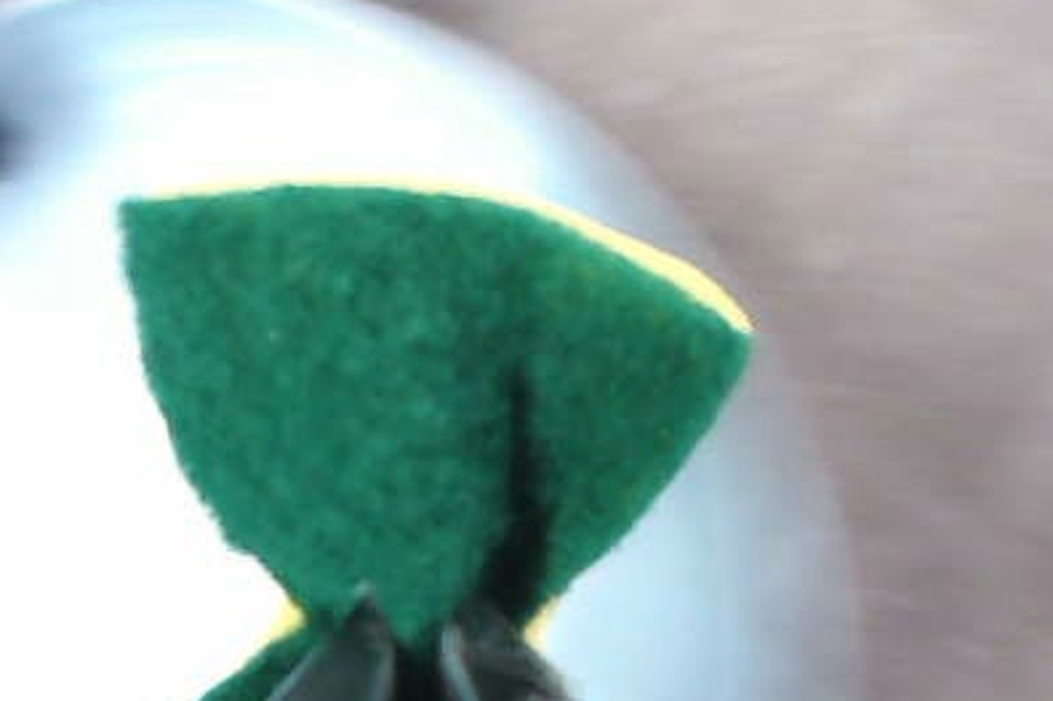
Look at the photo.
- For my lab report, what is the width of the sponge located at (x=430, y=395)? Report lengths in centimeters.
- Something like 6.3 centimetres.
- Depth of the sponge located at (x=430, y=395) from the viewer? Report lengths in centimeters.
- The depth is 12.7 centimetres.
